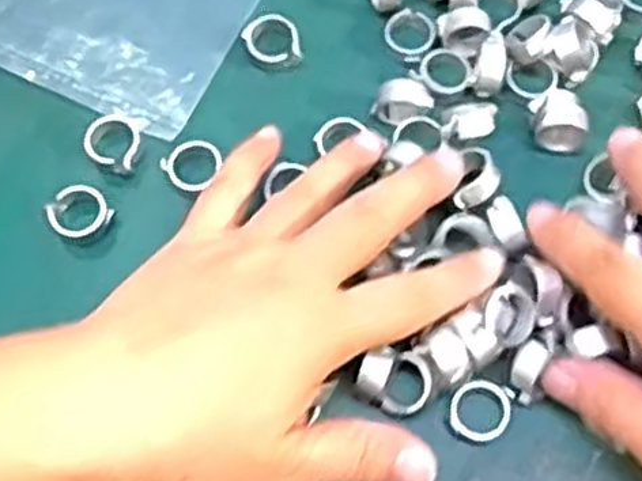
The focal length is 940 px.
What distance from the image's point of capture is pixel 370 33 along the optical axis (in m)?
0.396

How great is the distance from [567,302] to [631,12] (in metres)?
0.136

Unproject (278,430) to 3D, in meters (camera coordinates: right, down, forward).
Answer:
(-0.013, 0.059, 0.290)

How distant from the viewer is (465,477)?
1.060 ft

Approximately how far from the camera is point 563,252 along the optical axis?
12.57 inches

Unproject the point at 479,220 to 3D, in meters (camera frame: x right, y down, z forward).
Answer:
(0.058, -0.007, 0.340)

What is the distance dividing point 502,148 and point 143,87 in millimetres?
146

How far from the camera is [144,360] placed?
0.283 meters

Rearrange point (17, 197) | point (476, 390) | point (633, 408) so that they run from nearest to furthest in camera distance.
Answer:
point (633, 408) < point (476, 390) < point (17, 197)

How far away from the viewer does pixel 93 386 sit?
0.278m

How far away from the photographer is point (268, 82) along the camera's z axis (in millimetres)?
385

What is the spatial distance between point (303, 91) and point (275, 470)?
0.164 m

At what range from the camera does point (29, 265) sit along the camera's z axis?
0.357 metres

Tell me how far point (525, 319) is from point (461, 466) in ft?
0.184

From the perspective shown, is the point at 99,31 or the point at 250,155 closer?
the point at 250,155

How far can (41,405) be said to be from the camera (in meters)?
0.273

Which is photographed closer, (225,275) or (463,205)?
(225,275)

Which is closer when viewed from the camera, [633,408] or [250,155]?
[633,408]

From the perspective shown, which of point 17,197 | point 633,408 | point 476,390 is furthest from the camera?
point 17,197

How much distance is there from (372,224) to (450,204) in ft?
0.127

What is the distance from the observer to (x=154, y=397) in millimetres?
279

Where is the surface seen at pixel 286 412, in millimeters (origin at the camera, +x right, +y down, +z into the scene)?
(-11, 53, 291)

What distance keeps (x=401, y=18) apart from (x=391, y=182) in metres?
0.093
